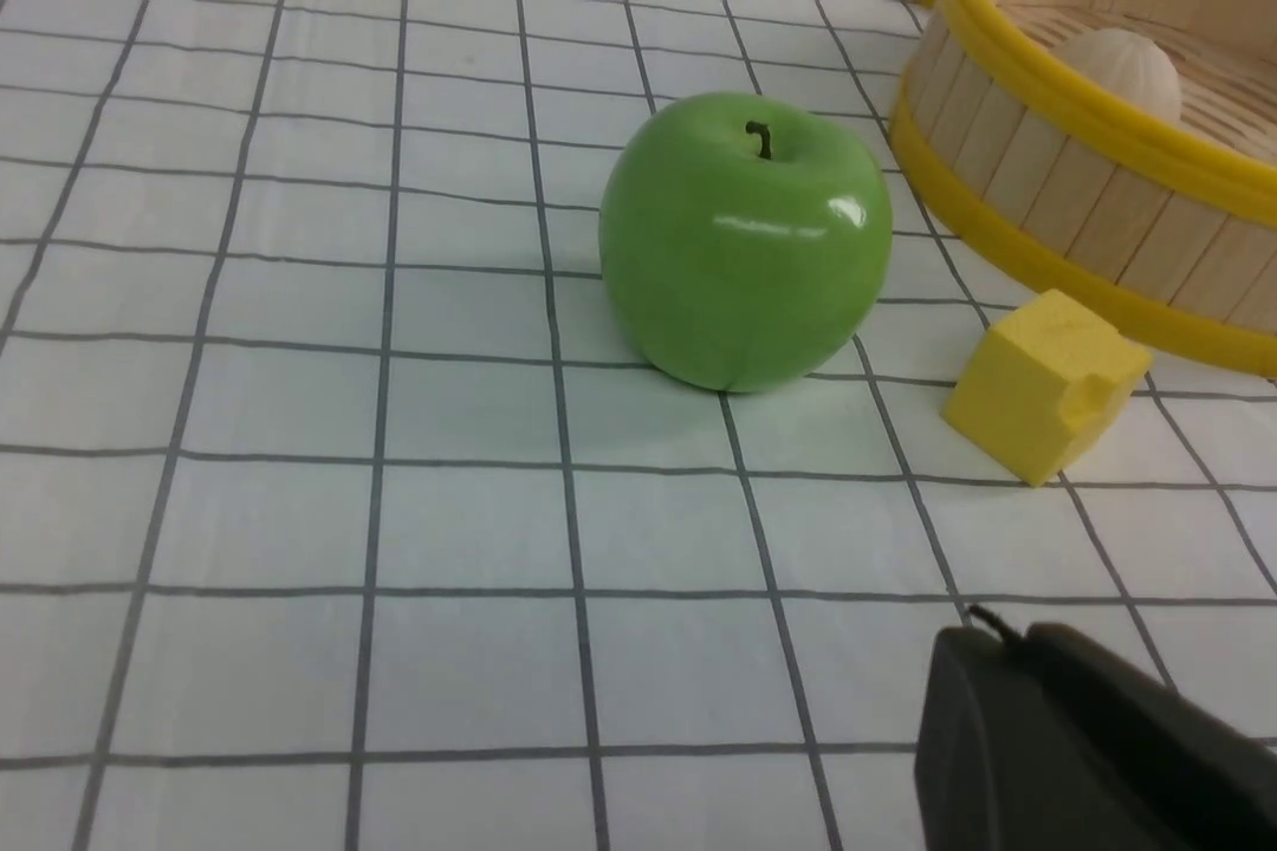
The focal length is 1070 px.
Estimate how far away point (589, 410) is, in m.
0.29
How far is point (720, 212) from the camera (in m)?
0.26
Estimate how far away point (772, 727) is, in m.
0.23
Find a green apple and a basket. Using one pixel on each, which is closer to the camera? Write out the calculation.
Green apple: at (744, 210), depth ≈ 25.9 cm
Basket: at (1174, 222), depth ≈ 33.0 cm
Comparison: 25.9 < 33.0
Closer to the camera: green apple
